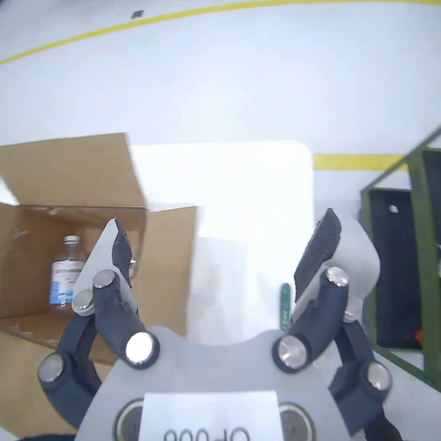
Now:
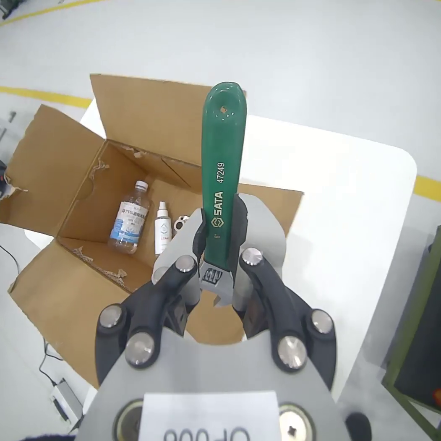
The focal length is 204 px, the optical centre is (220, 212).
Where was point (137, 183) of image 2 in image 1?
[66, 238]
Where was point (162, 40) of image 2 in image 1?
[72, 89]
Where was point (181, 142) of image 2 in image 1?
[89, 190]
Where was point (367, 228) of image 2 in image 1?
[288, 215]
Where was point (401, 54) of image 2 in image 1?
[290, 58]
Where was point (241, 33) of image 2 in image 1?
[148, 69]
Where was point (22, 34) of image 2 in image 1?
out of view
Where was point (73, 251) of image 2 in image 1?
[10, 330]
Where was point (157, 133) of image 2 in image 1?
[64, 187]
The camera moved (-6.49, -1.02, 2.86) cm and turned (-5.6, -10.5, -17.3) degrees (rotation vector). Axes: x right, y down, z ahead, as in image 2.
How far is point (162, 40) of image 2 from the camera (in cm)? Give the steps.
Match in image 1: (72, 89)
Lens distortion: too large to triangulate
Estimated depth ≈ 163.6 cm
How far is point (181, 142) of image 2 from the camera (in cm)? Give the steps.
Match in image 1: (89, 190)
Lens distortion: small
With the camera's turn undone = (89, 190) rotated by (5.6, 10.5, 17.3) degrees = (148, 142)
Parallax in x = 148 - 181 = -33 px
Pixels from centre = 148 - 220 = -72 px
Depth = (focal length × move right - pixels from centre × move ahead) / parallax = (204 × (-6.49) - (-72) × 2.86) / (-33) = (-1323.96 - (-205.92)) / (-33) = -1118.04 / (-33) = 33.9 cm
